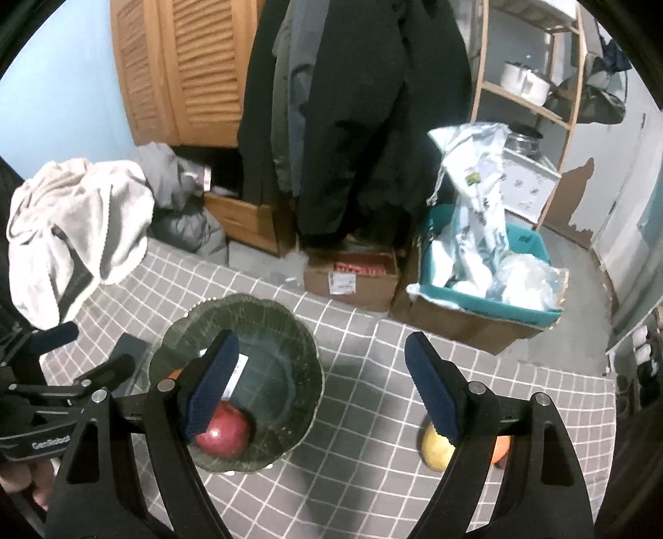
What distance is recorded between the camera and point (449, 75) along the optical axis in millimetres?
377

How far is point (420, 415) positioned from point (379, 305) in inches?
19.65

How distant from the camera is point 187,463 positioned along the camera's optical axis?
43 millimetres

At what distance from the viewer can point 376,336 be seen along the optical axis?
1.110 feet

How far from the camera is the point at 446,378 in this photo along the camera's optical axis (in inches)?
2.94

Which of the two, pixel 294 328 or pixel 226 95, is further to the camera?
pixel 226 95

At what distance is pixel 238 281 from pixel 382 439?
32.3 centimetres

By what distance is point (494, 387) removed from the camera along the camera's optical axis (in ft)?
0.930

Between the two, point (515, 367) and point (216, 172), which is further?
point (216, 172)

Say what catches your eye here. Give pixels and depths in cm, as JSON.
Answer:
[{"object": "red apple", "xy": [223, 431], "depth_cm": 22.2}, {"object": "yellow fruit", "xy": [435, 452], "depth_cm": 20.9}, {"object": "plate", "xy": [289, 319], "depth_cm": 34.5}, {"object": "orange fruit", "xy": [502, 447], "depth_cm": 19.3}]

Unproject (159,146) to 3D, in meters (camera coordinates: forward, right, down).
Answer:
(0.665, -0.543, -0.409)

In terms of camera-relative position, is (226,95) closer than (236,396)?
No

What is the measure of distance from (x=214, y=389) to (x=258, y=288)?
32.7cm

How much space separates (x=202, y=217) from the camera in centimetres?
87.8

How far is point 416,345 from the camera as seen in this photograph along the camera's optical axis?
0.321ft

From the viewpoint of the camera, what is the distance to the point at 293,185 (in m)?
0.554

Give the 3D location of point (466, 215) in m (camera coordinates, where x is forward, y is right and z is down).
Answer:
(0.429, 0.280, -0.102)

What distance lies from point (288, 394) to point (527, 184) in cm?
72.0
